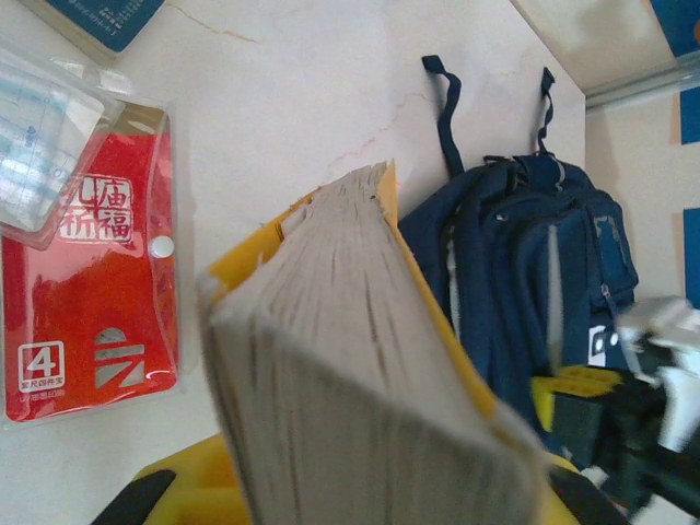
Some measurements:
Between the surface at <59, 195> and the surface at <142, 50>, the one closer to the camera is the surface at <59, 195>.
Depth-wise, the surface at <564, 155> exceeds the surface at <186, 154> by 423 millimetres.
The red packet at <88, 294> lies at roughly 216 millimetres from the camera.
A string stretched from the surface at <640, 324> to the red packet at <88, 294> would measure 302 millimetres.
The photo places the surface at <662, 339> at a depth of 236 millimetres.
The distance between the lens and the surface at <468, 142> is 486 millimetres.
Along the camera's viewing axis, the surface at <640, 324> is 245 millimetres out.
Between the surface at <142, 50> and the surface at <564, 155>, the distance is 639 millimetres.
